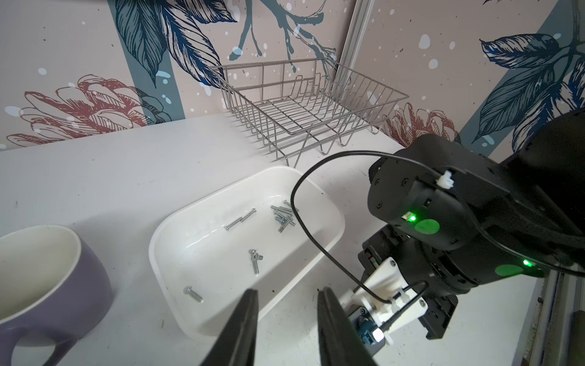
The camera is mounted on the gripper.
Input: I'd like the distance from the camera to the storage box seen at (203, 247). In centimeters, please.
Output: Approximately 31.0 centimeters
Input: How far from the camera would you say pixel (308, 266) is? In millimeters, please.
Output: Approximately 265 millimeters
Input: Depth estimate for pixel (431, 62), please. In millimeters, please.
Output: Approximately 567 millimeters
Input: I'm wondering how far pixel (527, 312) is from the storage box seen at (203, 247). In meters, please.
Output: Approximately 0.516 meters
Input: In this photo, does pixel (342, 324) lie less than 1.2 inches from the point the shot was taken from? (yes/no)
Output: No
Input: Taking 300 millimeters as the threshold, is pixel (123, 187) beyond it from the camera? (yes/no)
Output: Yes
